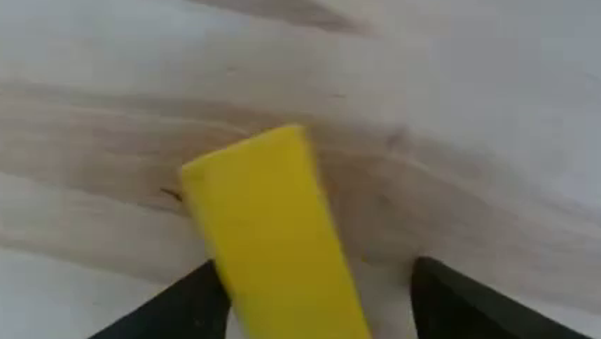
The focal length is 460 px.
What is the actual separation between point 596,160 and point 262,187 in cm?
7.5

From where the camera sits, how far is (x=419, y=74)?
0.321ft

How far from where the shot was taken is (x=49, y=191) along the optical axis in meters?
0.10

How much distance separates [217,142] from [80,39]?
3.4cm

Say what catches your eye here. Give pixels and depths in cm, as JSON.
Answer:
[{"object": "yellow bar", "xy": [286, 297], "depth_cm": 9.0}]

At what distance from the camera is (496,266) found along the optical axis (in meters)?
0.11

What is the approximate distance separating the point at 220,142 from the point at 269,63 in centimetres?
1.9

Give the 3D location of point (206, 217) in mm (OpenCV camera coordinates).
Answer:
(-18, 9, 87)

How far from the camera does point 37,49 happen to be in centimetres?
9.0

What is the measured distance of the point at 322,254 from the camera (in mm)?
90

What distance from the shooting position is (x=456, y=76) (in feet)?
0.32

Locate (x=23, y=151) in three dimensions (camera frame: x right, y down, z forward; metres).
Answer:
(-0.059, -0.004, 0.093)

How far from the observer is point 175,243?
99 mm

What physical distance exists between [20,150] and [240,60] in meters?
0.05

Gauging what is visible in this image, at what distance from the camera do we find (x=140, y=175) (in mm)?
96
